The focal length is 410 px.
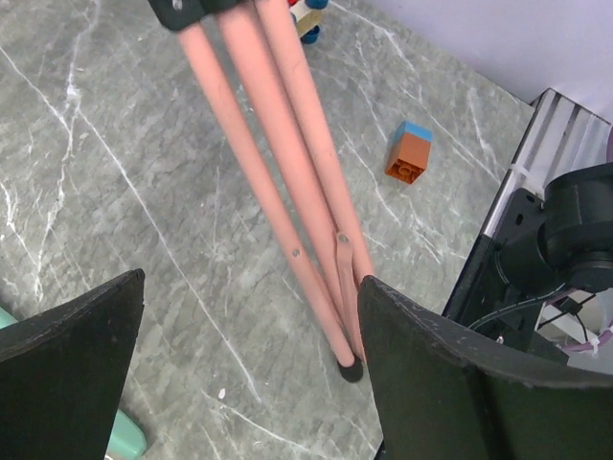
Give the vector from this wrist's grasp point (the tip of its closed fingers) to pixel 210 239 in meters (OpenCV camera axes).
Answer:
(-0.070, -0.010, 0.233)

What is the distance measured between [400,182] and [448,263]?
10.0 centimetres

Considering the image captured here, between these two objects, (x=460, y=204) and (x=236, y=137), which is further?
(x=460, y=204)

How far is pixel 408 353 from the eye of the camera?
98 mm

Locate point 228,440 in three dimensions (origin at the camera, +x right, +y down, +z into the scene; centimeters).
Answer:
(-6.2, 16.7, 32.1)

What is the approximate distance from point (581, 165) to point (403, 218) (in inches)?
10.70

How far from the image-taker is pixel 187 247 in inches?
14.64

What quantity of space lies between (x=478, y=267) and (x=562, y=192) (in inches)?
4.57

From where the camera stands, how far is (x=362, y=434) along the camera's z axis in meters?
0.35

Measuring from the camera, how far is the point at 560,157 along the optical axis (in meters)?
0.55

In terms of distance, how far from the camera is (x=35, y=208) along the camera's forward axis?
1.138 ft

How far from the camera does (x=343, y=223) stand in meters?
0.24

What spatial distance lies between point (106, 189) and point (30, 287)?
0.357ft

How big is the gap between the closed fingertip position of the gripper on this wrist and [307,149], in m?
0.10

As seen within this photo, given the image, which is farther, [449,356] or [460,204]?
[460,204]

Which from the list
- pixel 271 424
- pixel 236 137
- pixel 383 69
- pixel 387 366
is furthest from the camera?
pixel 383 69

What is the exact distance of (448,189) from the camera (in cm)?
48.1

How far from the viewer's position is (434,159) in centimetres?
49.3

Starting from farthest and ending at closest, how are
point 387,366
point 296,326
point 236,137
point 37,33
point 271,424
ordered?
point 37,33 → point 296,326 → point 271,424 → point 236,137 → point 387,366

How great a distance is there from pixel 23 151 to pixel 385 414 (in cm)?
40.0

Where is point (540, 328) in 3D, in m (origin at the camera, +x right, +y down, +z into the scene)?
(0.233, 0.099, 0.436)

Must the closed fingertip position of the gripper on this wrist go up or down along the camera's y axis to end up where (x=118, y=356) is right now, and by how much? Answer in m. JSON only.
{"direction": "down", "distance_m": 0.020}

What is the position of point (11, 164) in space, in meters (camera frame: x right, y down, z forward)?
(-0.273, -0.061, 0.356)

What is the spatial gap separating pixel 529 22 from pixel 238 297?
493 millimetres

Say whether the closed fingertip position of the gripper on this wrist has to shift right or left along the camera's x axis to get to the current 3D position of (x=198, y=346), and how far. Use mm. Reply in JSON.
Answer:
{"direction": "left", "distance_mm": 70}

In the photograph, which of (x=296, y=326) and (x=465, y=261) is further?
(x=465, y=261)

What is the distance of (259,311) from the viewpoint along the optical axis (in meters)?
0.37
